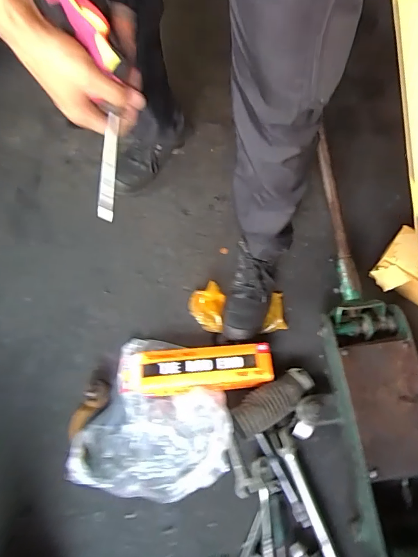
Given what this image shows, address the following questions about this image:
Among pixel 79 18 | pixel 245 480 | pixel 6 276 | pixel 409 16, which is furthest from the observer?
pixel 6 276

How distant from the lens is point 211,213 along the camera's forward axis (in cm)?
103.9

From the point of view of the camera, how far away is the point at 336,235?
0.849 meters

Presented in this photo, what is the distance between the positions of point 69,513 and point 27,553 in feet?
0.290

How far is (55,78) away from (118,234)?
0.632 m

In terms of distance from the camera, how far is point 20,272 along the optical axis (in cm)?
95.4

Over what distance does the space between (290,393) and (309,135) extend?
480 mm

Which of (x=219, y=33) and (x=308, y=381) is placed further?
(x=219, y=33)

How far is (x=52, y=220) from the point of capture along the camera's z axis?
1.011 meters

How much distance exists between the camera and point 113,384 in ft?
2.686

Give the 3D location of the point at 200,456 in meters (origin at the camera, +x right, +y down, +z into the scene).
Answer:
(-0.017, 0.362, 0.764)

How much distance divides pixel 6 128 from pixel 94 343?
0.808 meters

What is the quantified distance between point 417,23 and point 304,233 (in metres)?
0.567

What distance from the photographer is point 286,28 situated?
1.404 feet

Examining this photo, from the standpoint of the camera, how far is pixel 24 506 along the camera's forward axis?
75.7cm

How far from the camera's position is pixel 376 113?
1.002m

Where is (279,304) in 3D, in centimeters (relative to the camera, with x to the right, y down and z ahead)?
(16.6, 6.0, 87.9)

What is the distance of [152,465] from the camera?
76.5 centimetres

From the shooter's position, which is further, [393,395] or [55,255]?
[55,255]

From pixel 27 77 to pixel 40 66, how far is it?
1058 millimetres

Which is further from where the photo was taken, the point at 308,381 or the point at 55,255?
the point at 55,255

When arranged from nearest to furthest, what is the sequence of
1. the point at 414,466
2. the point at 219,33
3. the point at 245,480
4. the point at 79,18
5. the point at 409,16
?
the point at 79,18 < the point at 409,16 < the point at 414,466 < the point at 245,480 < the point at 219,33

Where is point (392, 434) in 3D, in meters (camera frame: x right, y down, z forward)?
(0.333, 0.282, 0.669)
